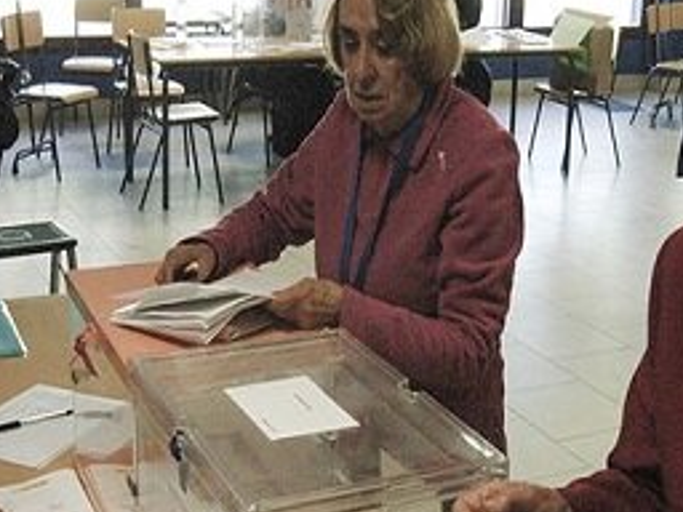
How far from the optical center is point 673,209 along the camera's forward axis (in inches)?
281

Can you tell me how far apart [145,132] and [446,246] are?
22.9ft

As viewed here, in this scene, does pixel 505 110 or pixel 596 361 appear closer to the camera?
pixel 596 361

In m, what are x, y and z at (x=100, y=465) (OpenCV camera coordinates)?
(-0.37, 0.32, 1.97)

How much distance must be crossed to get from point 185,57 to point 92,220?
41.2 inches

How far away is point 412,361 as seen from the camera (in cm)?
190

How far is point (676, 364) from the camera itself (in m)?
1.43

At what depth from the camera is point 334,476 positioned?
136 cm

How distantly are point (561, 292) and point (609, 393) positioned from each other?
46.6 inches

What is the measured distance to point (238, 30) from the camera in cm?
770

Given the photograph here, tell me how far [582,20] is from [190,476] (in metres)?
7.26

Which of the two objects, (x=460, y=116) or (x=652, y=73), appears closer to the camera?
(x=460, y=116)

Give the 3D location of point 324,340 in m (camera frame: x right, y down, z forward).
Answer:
(-0.02, 0.12, 1.83)

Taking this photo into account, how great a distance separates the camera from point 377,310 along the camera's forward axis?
1906 millimetres

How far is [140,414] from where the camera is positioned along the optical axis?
5.60 feet

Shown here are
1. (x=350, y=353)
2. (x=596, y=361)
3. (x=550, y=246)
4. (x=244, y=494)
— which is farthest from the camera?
(x=550, y=246)

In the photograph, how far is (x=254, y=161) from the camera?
8155 millimetres

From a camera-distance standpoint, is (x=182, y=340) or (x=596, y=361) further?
(x=596, y=361)

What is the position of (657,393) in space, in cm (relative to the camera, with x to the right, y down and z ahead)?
(36, 16, 146)

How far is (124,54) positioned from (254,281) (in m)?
6.01

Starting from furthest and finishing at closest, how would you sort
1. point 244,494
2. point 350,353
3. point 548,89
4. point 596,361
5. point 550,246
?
point 548,89
point 550,246
point 596,361
point 350,353
point 244,494

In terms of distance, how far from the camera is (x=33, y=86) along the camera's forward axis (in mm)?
7670

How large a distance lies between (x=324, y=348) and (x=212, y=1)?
26.7ft
